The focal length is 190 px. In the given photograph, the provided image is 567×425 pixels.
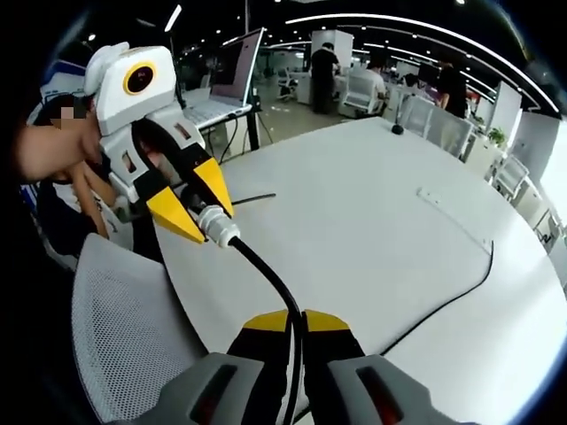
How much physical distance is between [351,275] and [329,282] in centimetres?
3.9

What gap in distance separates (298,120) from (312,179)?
2804 mm

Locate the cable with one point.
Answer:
[271, 276]

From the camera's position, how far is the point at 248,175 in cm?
46.0

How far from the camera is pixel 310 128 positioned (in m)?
2.554

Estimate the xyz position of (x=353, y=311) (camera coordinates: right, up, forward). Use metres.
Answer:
(0.092, -0.133, 0.241)

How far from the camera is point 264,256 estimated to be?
30.6cm

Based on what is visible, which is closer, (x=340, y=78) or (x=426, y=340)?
(x=426, y=340)

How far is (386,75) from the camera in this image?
238.6 centimetres

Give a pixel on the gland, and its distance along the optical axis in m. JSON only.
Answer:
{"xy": [219, 226], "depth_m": 0.119}

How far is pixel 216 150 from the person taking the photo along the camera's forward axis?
192.5 centimetres

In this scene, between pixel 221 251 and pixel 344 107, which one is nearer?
pixel 221 251

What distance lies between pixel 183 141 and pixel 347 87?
9.709 ft

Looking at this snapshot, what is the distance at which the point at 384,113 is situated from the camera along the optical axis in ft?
8.452

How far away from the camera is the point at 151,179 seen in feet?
0.372

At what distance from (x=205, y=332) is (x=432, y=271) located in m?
0.402

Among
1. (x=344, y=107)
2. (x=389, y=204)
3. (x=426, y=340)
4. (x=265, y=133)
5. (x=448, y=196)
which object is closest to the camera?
(x=426, y=340)

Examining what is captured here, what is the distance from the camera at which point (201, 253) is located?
12.03 inches

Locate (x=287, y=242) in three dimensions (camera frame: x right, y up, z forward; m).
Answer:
(-0.006, -0.039, 0.326)
